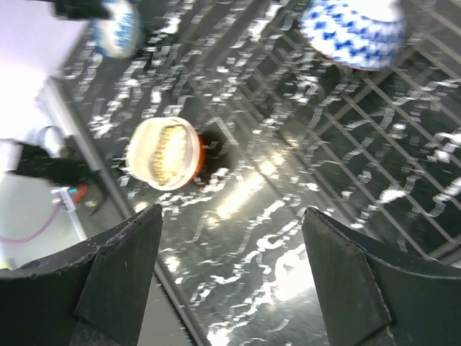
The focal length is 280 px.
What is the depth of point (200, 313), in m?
0.469
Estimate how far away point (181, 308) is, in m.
0.489
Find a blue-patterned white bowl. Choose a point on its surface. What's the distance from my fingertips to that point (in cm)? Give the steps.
Where the fingertips would meet: pixel (229, 212), depth ≈ 14.9 cm
Blue-patterned white bowl: pixel (359, 34), depth ≈ 27.9 cm
Ahead = object depth - fingertip depth = 27.9 - 14.9 = 13.0 cm
Right of the fingertips ≈ 12.7 cm
Down from the fingertips ≈ -16.1 cm
Total distance = sqrt(ahead^2 + right^2 + down^2) = sqrt(13.0^2 + 12.7^2 + (-16.1)^2) = 24.3 cm
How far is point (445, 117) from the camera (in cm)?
32.5
